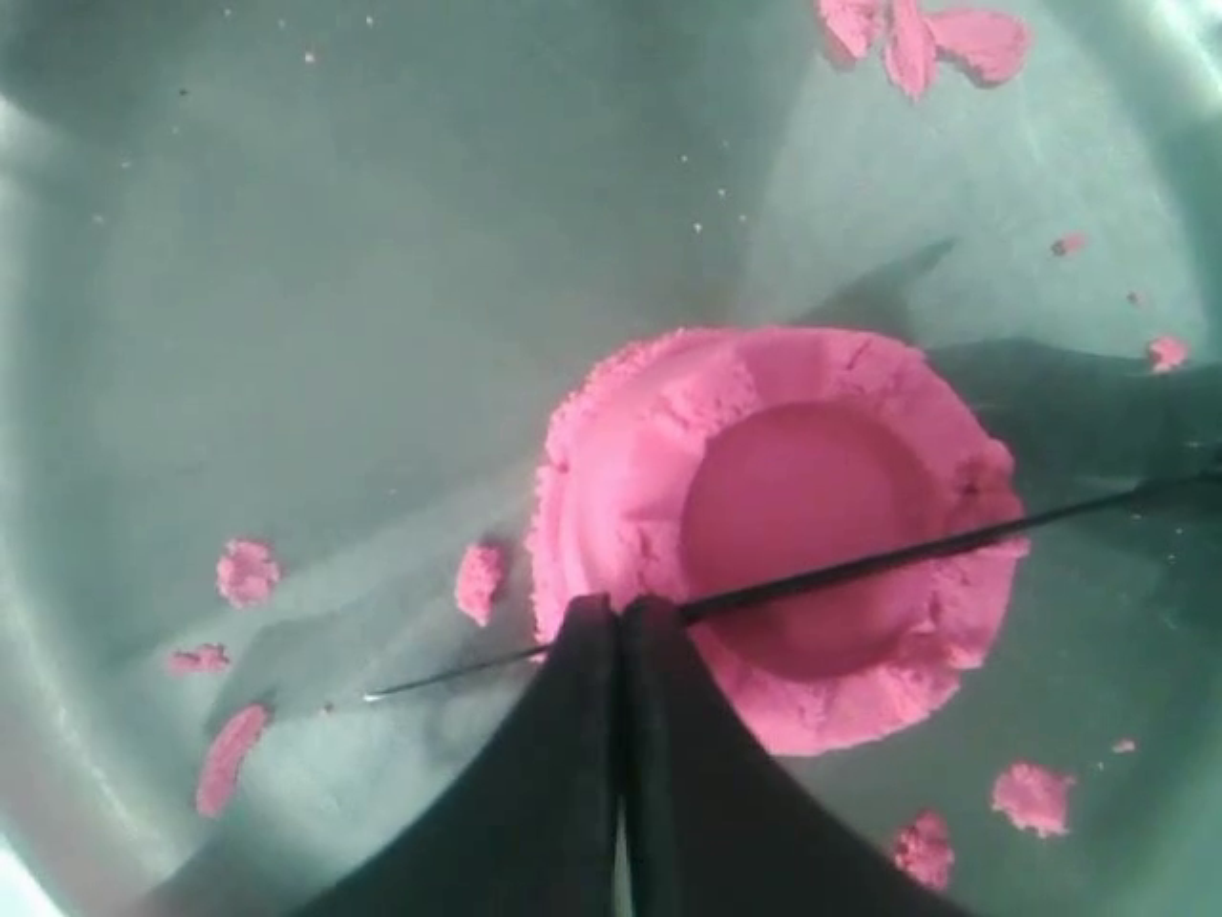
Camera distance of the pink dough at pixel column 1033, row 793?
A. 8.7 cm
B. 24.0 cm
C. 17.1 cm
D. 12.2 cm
C
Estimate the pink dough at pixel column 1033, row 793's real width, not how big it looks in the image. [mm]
14 mm.
